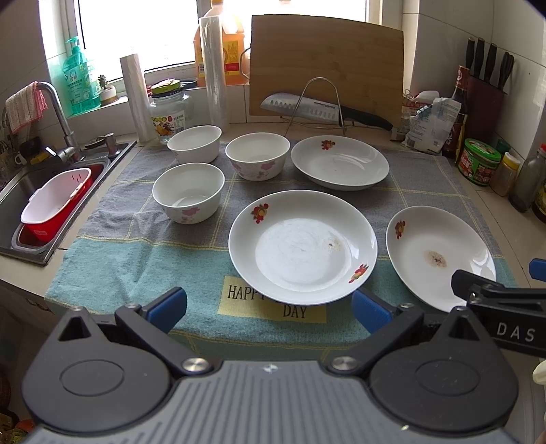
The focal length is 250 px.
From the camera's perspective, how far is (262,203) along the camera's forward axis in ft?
1.178

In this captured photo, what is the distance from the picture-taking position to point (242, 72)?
559 mm

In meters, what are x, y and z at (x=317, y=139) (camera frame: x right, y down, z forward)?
(0.098, -0.184, 0.497)

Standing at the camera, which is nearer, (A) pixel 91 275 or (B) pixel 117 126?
(A) pixel 91 275

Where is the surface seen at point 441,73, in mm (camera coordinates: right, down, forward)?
(457, -416, 469)

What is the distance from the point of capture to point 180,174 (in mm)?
391

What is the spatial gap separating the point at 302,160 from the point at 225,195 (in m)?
0.160

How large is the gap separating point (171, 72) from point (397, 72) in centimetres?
63.8

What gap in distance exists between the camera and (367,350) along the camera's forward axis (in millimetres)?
65

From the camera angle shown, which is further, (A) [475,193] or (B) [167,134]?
(B) [167,134]

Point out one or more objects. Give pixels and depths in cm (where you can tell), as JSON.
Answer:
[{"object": "back bowl", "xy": [194, 143]}, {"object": "stained plate", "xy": [440, 256], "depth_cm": 30.6}, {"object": "towel", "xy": [112, 273], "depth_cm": 30.8}, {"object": "flowered bowl", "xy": [257, 155]}, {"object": "sink", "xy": [20, 191]}]

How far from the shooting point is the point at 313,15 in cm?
41.4

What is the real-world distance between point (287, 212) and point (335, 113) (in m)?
0.296

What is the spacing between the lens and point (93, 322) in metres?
0.073

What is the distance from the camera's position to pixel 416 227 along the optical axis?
337mm

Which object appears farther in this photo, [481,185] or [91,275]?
[481,185]

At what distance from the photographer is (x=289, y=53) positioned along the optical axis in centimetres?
46.5

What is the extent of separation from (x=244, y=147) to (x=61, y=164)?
1.811 feet
